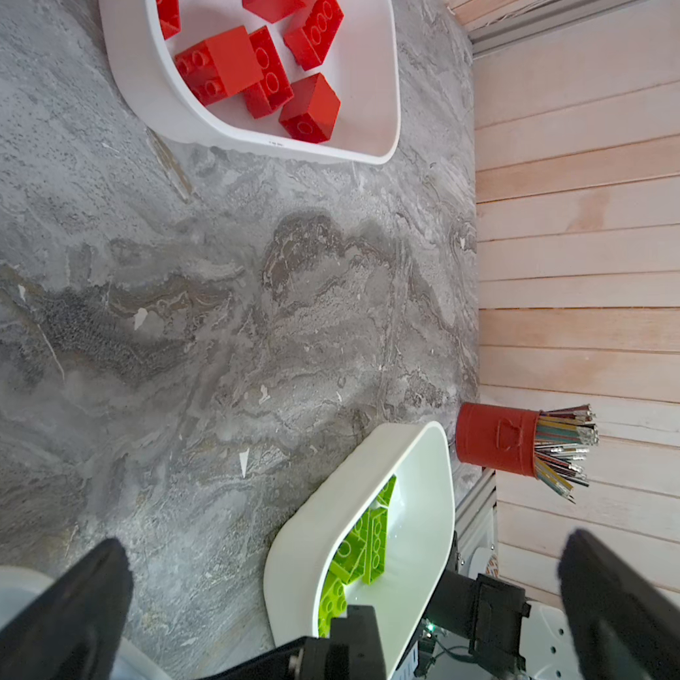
Q1. How would the gripper need to translate, in its own coordinates, for its tips to touch the back container @ (136, 74)? Give it in centimetres. Just the number. Positive means right and down and forward.
A1. -10.3, -8.7, 19.3

